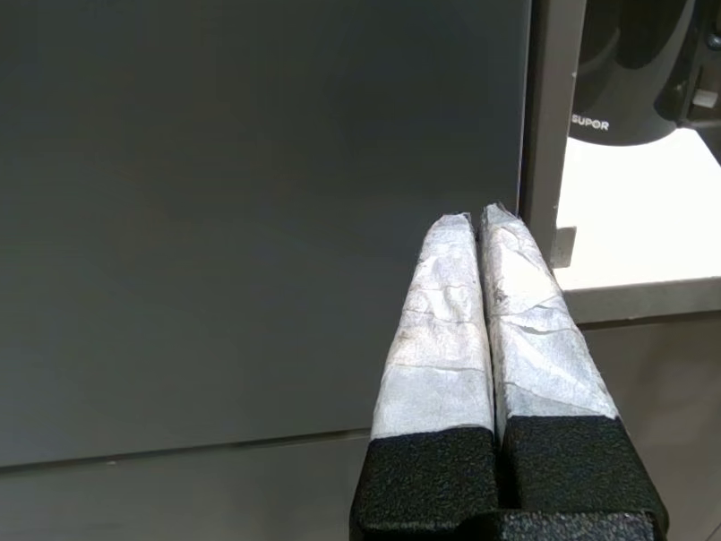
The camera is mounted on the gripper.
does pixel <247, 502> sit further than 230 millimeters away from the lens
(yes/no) Yes
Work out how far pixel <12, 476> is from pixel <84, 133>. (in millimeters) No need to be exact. 331
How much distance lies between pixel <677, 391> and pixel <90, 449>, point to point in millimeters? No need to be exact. 497
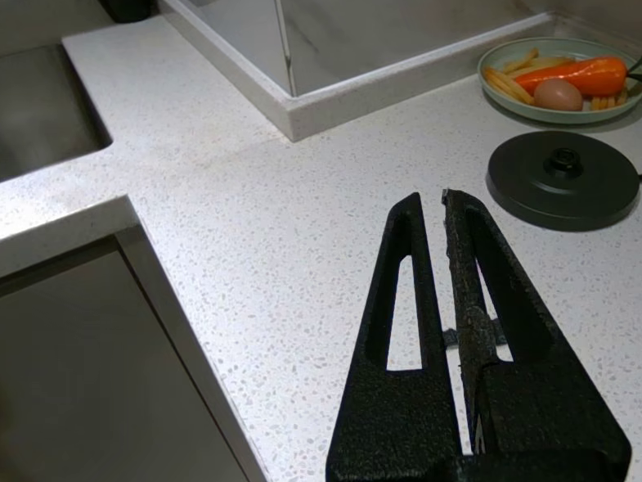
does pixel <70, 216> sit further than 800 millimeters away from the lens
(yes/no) No
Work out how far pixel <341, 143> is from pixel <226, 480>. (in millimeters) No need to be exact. 709
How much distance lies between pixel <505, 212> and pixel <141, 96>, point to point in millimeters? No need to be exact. 491
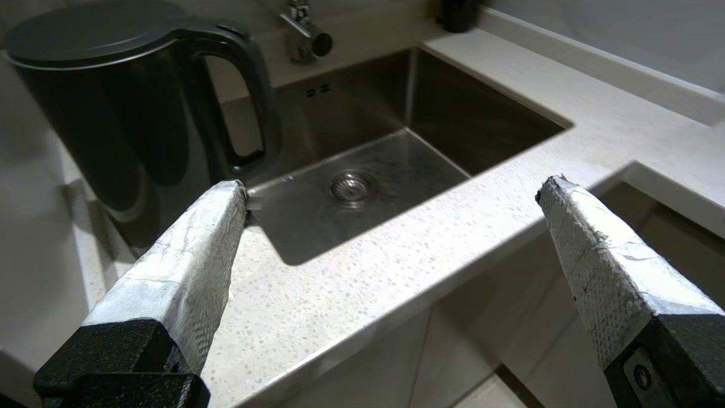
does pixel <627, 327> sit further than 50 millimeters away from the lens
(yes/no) Yes
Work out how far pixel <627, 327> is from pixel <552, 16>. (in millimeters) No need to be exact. 836
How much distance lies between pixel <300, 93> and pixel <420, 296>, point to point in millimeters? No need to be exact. 492
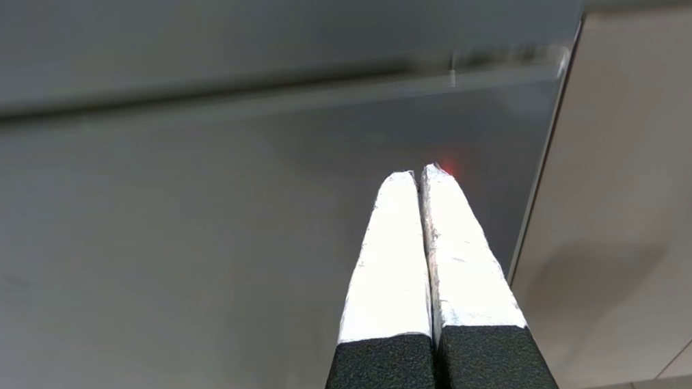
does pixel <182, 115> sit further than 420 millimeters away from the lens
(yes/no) No
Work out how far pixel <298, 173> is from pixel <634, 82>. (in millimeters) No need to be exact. 253
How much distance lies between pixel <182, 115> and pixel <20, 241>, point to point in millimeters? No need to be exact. 137
